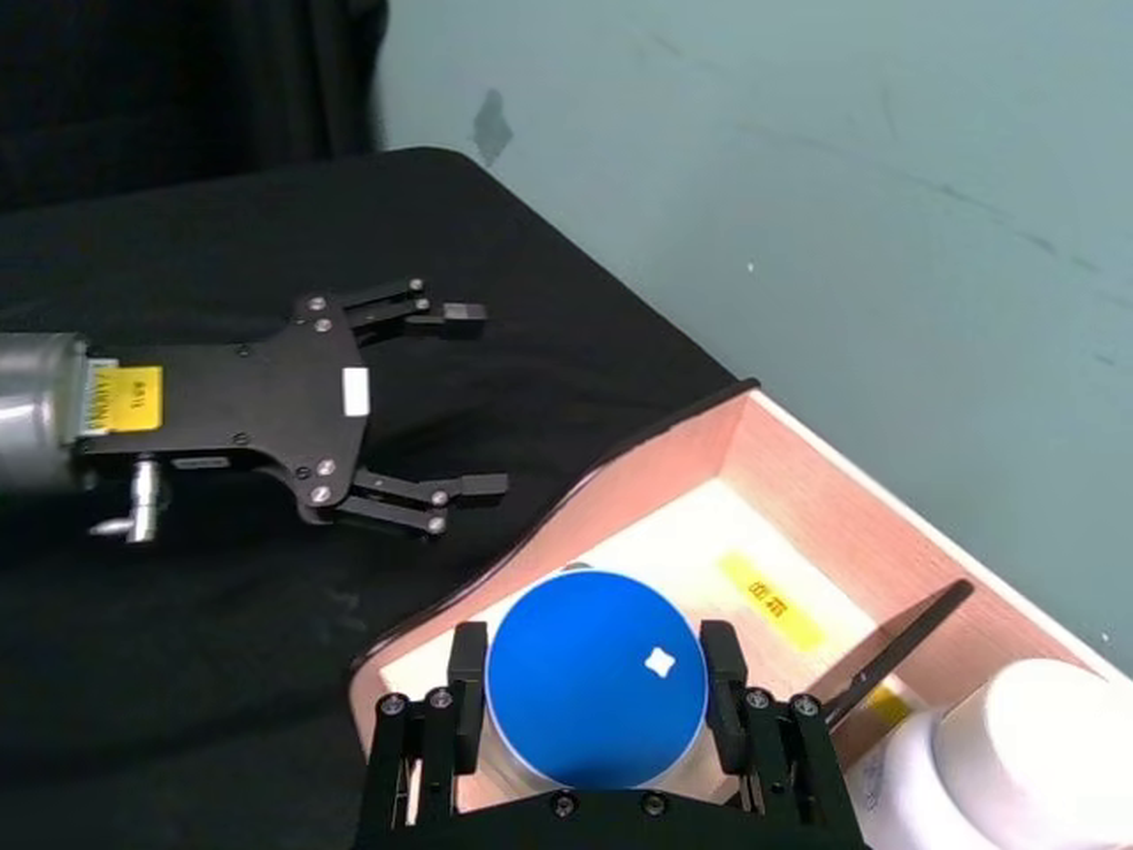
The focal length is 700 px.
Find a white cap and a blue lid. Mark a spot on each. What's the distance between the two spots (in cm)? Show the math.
White cap: at (1036, 748), depth ≈ 13.7 cm
Blue lid: at (595, 663), depth ≈ 15.1 cm
Difference across the image ≈ 8.8 cm
Depth difference = 15.1 - 13.7 = 1.4 cm
Distance = sqrt(difference across the image^2 + depth difference^2) = sqrt(8.8^2 + 1.4^2) = 8.9 cm
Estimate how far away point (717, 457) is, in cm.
31.0
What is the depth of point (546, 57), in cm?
57.8
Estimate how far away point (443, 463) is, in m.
0.427
